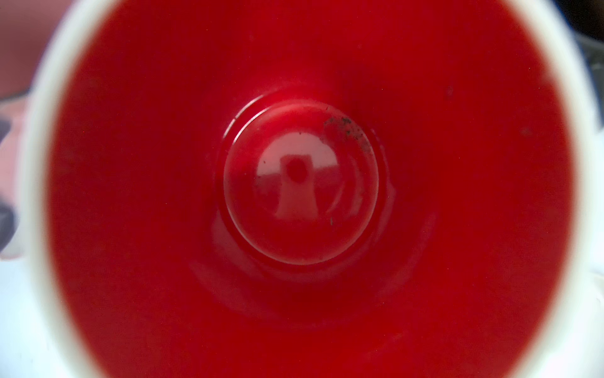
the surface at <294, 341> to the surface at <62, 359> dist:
6 cm.
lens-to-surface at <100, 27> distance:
5 cm.
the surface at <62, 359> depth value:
5 cm.
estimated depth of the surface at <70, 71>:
5 cm.
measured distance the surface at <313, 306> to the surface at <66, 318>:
9 cm.
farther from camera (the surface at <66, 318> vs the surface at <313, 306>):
The surface at <313, 306>.
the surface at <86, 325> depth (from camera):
5 cm.
